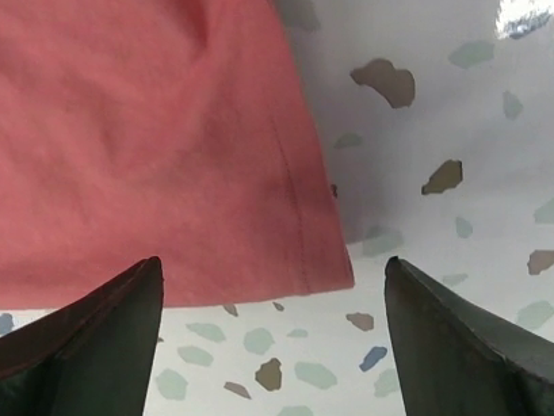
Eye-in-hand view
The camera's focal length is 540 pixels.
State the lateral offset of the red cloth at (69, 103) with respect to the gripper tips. 69 millimetres to the left
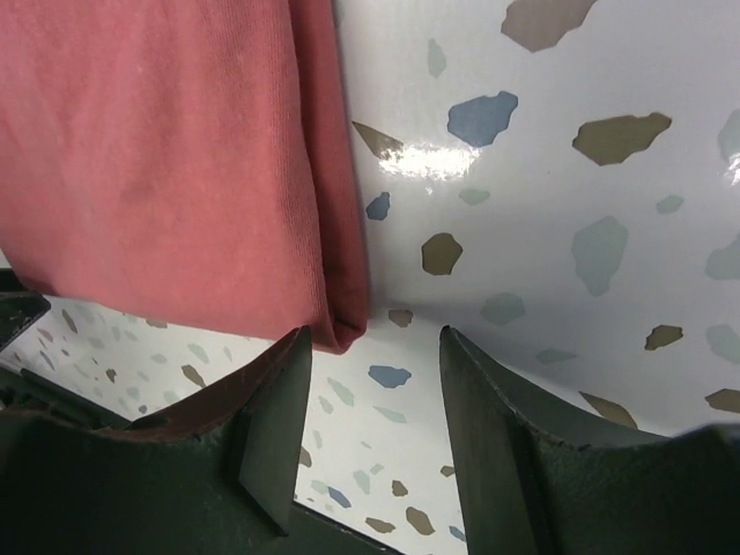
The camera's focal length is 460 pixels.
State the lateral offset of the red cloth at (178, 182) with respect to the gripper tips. 68 millimetres to the left
